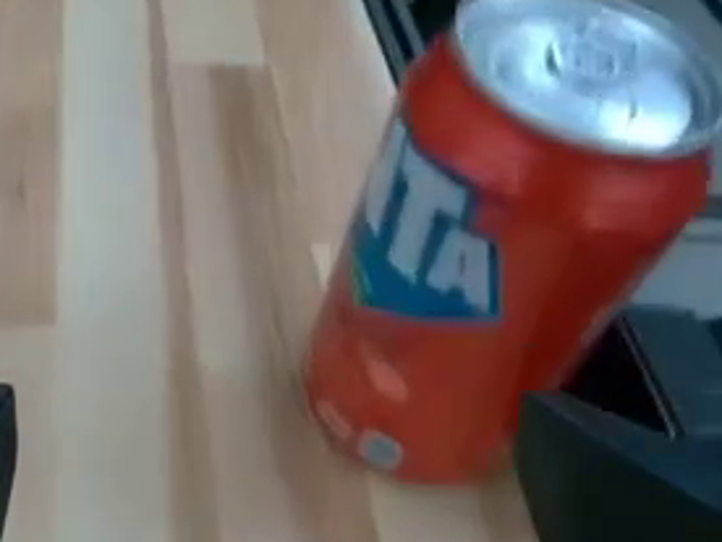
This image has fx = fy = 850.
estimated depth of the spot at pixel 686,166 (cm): 18
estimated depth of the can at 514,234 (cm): 17
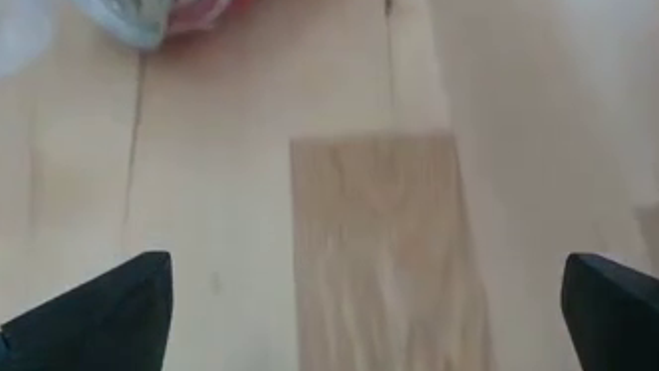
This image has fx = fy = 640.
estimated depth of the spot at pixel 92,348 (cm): 8
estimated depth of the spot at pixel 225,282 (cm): 16
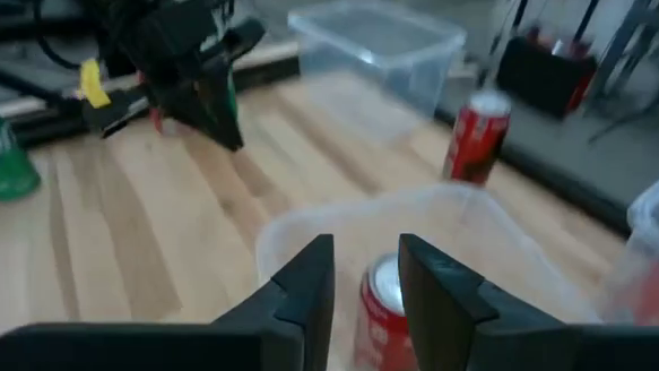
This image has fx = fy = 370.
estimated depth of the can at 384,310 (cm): 24
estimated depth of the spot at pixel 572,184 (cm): 51
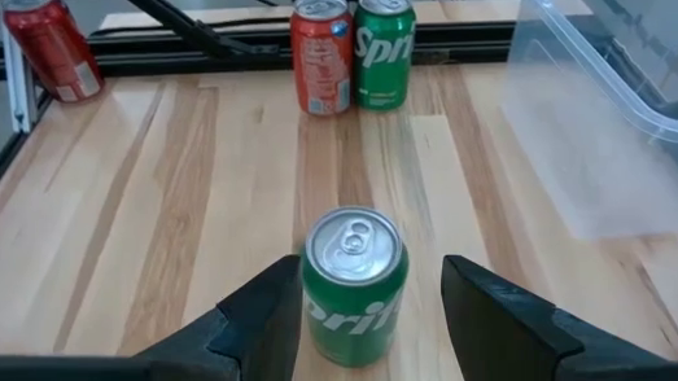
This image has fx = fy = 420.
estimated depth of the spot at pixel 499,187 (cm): 43
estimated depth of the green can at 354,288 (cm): 22
